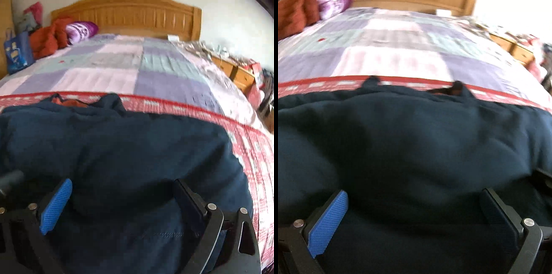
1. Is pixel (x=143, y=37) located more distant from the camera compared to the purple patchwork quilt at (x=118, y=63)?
yes
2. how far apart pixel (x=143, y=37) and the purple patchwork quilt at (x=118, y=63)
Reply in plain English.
Straight-line distance, pixel (x=143, y=37) to the purple patchwork quilt at (x=118, y=63): 110.5 centimetres.
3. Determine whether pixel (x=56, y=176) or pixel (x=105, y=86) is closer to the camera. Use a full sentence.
Pixel (x=56, y=176) and pixel (x=105, y=86) differ in depth, and the closer of them is pixel (x=56, y=176).
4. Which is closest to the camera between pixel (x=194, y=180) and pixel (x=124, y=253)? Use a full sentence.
Comparing pixel (x=194, y=180) and pixel (x=124, y=253), the smaller distance from the camera belongs to pixel (x=124, y=253).
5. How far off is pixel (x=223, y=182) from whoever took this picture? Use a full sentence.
The range from the camera to pixel (x=223, y=182) is 11.8 centimetres.
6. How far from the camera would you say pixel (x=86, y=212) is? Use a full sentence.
The camera depth at pixel (x=86, y=212) is 10.0 centimetres.
